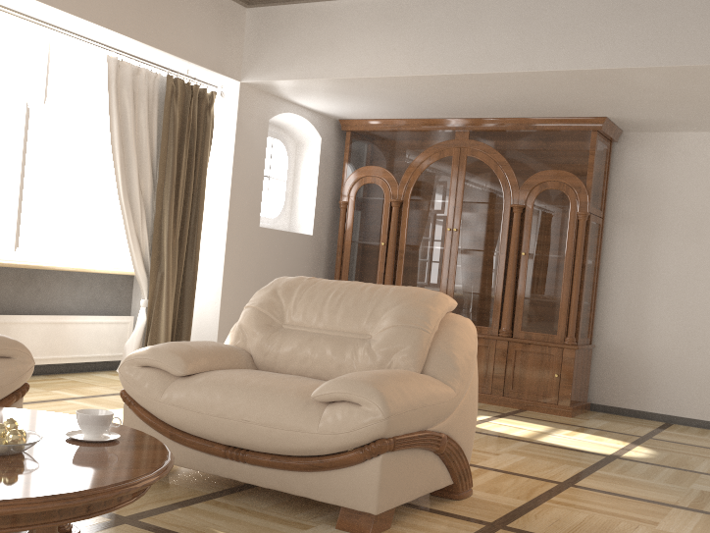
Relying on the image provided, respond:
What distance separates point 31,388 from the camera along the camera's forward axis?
18.4 ft

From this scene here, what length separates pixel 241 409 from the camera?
3.33m

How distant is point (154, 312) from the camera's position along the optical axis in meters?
6.10

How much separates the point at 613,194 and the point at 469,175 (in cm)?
119

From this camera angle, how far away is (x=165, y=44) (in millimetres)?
5879

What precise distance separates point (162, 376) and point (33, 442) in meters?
1.41

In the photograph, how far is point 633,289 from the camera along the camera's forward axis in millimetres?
7067

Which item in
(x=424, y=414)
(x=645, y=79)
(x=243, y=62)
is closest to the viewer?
(x=424, y=414)

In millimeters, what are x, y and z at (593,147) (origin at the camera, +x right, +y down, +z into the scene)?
(1832, -909, 6735)

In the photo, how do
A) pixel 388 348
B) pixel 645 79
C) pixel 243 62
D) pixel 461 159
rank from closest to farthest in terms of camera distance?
pixel 388 348
pixel 645 79
pixel 243 62
pixel 461 159

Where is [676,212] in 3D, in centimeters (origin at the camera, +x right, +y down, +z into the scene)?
(255, -43, 695)

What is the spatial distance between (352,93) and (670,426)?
3.52m

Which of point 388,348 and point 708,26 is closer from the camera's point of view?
point 388,348

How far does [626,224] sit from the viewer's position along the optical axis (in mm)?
7127

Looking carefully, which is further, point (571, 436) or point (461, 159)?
point (461, 159)

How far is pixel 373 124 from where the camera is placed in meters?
7.64

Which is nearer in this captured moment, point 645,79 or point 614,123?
point 645,79

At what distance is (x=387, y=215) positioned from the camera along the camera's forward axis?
7.56m

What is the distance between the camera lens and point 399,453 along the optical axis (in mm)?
3195

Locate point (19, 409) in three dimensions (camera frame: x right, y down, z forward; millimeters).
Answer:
(-1083, 462, 2777)

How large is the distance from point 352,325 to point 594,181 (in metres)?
3.65

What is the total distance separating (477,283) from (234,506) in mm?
4171

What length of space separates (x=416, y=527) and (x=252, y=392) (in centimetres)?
81
